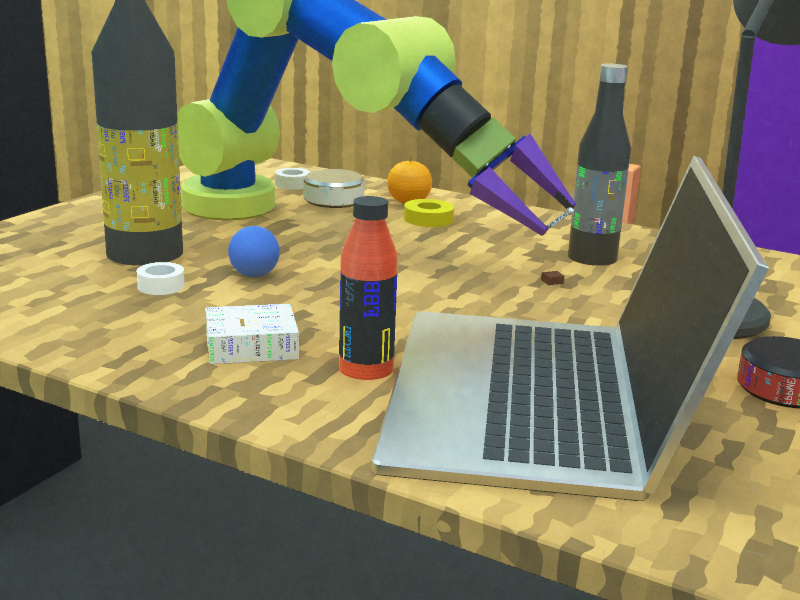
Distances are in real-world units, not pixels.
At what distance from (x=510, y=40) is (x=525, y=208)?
299.3 cm

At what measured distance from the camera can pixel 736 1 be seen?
1164 mm

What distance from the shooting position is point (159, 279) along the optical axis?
107.9 cm

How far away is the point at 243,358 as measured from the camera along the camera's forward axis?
0.94 meters

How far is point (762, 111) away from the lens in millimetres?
2625

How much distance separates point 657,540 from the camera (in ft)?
2.30

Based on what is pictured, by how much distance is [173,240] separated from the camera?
1179 mm

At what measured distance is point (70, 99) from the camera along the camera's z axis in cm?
414.0

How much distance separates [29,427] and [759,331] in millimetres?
1689

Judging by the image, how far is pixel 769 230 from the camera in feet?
8.89

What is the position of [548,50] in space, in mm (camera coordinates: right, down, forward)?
(567, -953, 3917)

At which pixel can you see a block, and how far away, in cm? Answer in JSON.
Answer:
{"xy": [552, 278], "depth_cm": 115.4}

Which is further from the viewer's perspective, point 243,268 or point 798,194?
point 798,194

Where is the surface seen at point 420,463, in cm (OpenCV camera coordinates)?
(1.5, 12.2, 76.2)

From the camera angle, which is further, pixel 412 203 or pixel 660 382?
pixel 412 203

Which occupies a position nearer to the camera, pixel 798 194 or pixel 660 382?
pixel 660 382

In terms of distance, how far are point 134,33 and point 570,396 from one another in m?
0.60

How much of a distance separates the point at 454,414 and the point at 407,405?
4.0 centimetres
